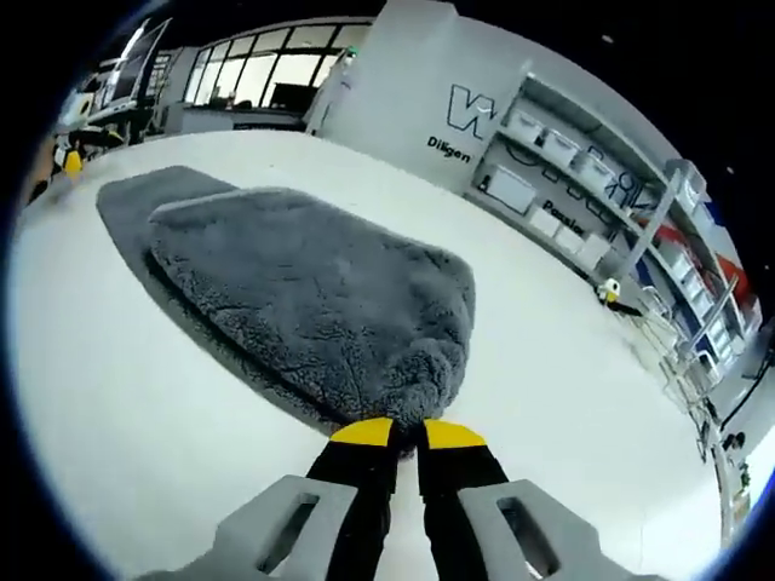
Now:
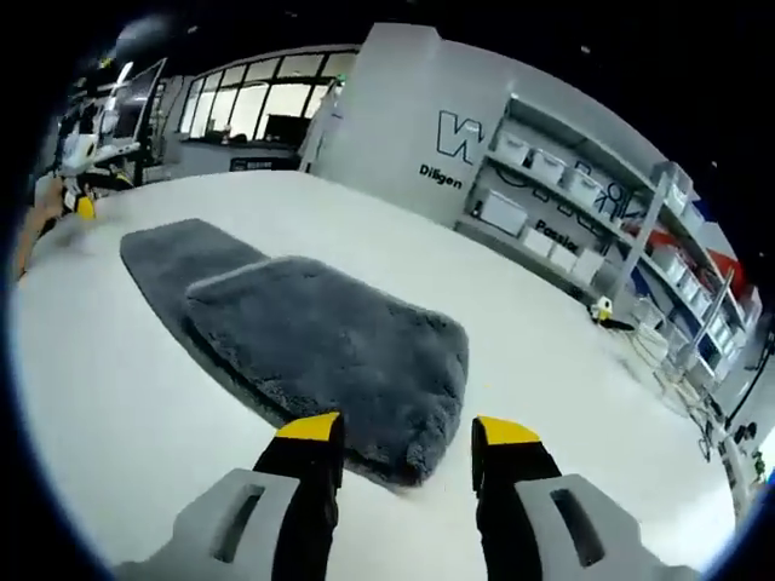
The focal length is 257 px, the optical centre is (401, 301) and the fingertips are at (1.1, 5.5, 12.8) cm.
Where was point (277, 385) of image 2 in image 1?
[234, 315]
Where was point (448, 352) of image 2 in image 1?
[452, 291]
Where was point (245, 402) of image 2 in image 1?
[196, 338]
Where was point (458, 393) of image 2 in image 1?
[463, 339]
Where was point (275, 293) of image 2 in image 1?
[251, 221]
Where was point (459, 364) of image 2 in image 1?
[464, 305]
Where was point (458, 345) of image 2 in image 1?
[464, 284]
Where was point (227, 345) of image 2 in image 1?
[182, 271]
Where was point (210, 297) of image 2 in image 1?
[173, 221]
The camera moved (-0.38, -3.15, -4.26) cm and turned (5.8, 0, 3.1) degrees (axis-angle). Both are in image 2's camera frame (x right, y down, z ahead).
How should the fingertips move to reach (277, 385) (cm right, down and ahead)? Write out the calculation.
Match in image 1: (234, 315)
Lens distortion: too large to triangulate
Depth: about 15.5 cm
Right of the camera: about -8.4 cm
Down from the camera: about 5.8 cm
Offset = (right, down, depth) - fingertips = (-8.4, 5.8, 15.5) - (1.1, 5.5, 12.8) = (-9.5, 0.3, 2.7) cm
Between the fingers? no
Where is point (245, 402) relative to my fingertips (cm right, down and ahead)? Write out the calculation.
Match in image 1: (196, 338)
Lens distortion: too large to triangulate
Depth: about 14.7 cm
Right of the camera: about -11.0 cm
Down from the camera: about 7.2 cm
Offset = (right, down, depth) - fingertips = (-11.0, 7.2, 14.7) - (1.1, 5.5, 12.8) = (-12.1, 1.7, 1.9) cm
Between the fingers? no
